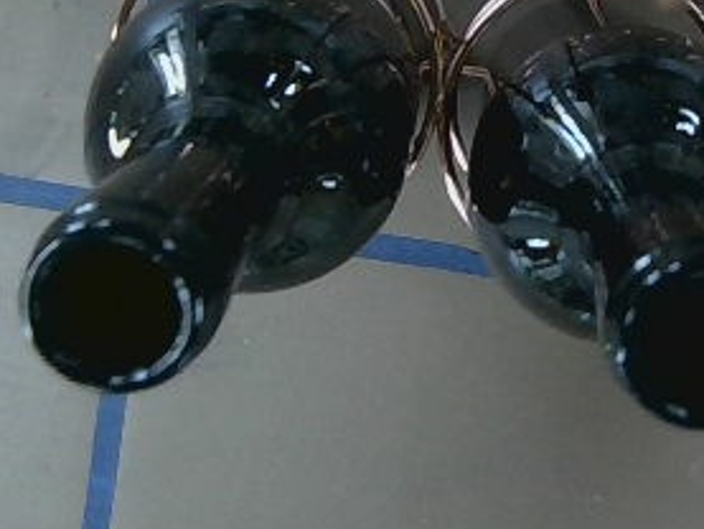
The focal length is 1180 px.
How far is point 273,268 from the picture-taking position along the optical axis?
0.258m

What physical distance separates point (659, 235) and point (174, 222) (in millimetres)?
73

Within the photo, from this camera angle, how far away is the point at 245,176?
0.200 meters

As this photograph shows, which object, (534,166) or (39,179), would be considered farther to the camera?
(39,179)

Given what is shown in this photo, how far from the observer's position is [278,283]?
266 millimetres

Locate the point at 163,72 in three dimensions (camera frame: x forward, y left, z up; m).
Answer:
(0.247, 0.039, 0.040)

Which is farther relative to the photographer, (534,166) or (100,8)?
(100,8)

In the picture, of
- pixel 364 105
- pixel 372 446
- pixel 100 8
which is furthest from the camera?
pixel 372 446

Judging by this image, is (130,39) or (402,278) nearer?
(130,39)

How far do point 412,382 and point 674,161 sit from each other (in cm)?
22.9

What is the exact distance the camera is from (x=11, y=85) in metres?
0.428

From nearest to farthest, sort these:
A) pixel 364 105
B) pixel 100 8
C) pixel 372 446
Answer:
pixel 364 105
pixel 100 8
pixel 372 446

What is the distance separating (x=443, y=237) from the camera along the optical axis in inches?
16.70

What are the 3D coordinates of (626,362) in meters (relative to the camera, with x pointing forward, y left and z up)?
(0.173, -0.040, -0.014)

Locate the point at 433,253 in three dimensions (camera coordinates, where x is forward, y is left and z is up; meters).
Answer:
(0.426, -0.029, 0.004)

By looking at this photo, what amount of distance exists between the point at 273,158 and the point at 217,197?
0.039 m

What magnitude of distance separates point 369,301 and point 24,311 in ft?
0.859

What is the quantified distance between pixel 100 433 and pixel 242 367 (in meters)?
0.059

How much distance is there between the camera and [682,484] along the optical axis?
1.435ft

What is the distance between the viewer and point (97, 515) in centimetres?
46.5

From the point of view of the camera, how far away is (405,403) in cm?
44.1

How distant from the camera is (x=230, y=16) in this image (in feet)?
0.802
